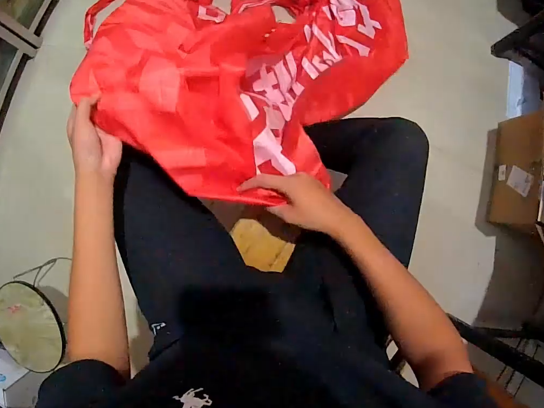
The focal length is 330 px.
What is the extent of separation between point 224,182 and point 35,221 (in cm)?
75.1

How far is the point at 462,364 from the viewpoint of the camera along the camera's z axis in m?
0.289

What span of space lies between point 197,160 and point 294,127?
0.174 meters

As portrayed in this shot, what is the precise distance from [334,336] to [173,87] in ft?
1.309

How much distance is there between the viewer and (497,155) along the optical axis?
1040 mm

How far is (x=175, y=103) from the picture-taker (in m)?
0.391

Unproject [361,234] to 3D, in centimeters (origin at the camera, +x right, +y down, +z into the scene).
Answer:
(11.9, 4.0, 43.1)

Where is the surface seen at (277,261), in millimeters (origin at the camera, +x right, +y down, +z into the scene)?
(11, 100, 580)

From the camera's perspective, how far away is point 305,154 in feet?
1.721

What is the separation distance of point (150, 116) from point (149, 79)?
49mm

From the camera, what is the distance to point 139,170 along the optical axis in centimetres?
49.1

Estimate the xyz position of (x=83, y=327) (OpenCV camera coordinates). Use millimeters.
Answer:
(-208, 136, 307)

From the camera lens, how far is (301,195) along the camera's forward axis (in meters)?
0.459

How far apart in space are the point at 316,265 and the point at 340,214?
86mm

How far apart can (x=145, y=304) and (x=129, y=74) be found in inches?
13.18

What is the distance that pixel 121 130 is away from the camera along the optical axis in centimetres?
39.9

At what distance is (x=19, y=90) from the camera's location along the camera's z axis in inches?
35.57

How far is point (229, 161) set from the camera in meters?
0.465
